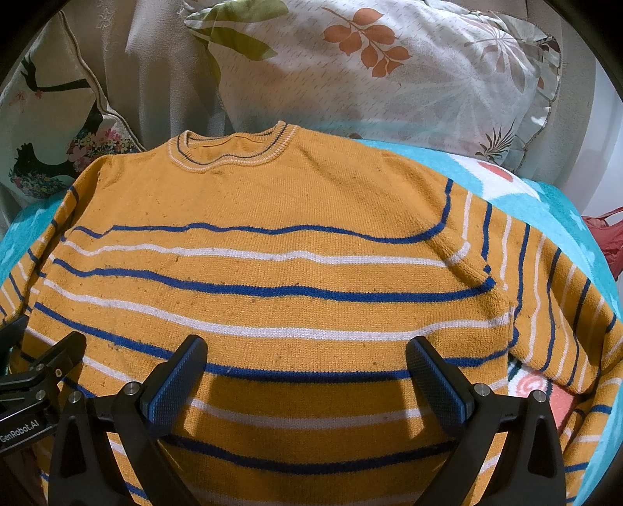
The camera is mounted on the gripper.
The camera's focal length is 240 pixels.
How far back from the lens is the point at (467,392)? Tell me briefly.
Roughly 5.9 centimetres.
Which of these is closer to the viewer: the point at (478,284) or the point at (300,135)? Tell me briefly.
The point at (478,284) is closest.
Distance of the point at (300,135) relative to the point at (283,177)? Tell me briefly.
Close to 5.9 centimetres.
